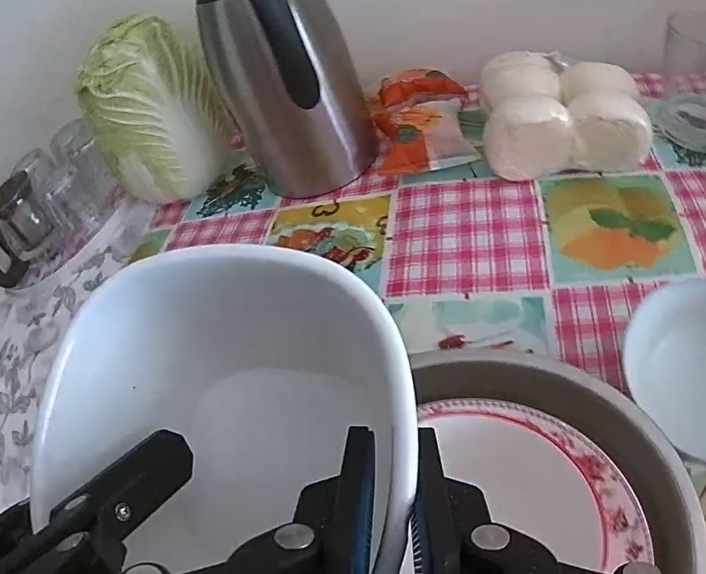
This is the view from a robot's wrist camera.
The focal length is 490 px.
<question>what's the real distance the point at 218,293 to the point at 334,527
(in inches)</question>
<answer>Best guess: 3.4 in.</answer>
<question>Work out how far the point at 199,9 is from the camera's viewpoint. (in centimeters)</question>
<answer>Depth: 35.9 cm.</answer>
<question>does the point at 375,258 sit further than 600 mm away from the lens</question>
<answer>nope</answer>
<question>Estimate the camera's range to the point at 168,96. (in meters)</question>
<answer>Roughly 0.434 m.</answer>
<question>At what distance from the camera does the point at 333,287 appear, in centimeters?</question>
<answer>Its depth is about 12.5 cm.</answer>
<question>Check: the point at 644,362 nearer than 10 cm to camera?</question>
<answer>nope</answer>
